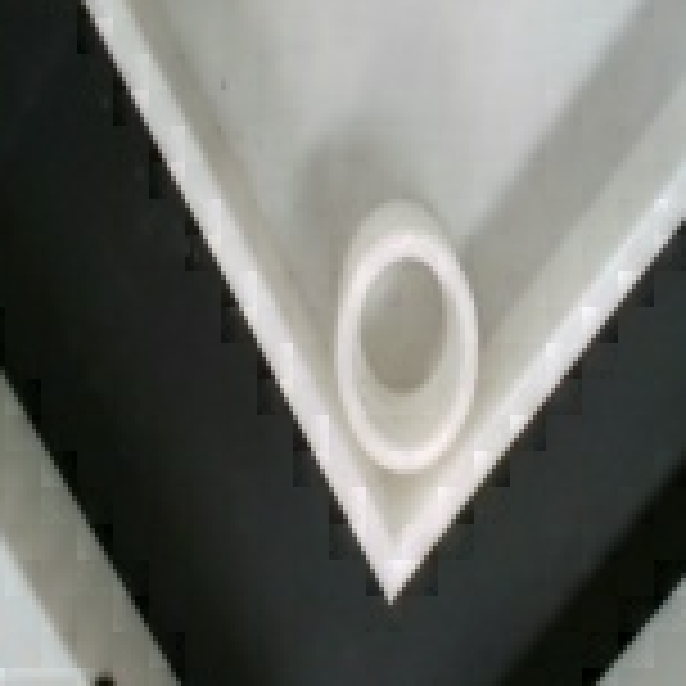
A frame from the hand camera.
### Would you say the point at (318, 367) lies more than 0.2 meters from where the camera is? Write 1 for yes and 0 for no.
0

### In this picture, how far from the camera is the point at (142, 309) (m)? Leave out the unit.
0.185

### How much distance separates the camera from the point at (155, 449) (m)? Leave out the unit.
0.191

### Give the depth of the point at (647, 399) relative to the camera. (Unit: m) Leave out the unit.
0.190

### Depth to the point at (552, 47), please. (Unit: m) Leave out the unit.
0.175

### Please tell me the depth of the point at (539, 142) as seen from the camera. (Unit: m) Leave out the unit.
0.178

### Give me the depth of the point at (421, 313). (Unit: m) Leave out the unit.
0.183

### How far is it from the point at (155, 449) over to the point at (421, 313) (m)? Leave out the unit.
0.073

